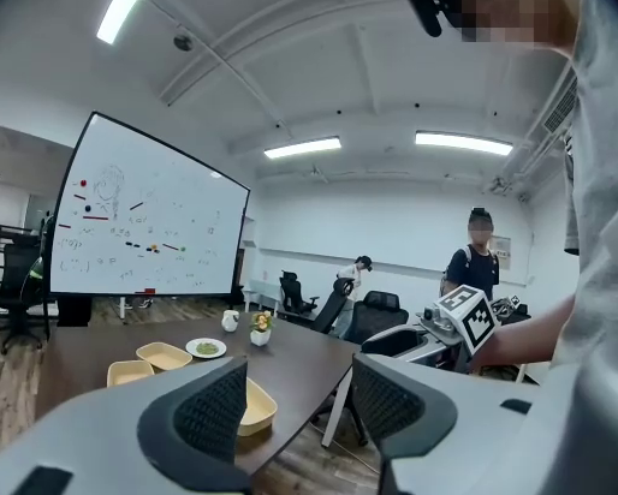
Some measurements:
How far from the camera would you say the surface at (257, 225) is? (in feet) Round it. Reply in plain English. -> Approximately 15 ft.
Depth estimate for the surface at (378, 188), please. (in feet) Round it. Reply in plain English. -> I'd estimate 11 ft.
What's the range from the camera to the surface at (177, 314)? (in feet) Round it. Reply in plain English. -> The surface at (177, 314) sits about 8 ft away.
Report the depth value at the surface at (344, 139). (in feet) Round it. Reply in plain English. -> 10 ft, roughly.
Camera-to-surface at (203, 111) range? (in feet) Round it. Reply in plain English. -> I'd say 8 ft.
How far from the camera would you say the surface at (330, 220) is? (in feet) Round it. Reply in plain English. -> About 12 ft from the camera.
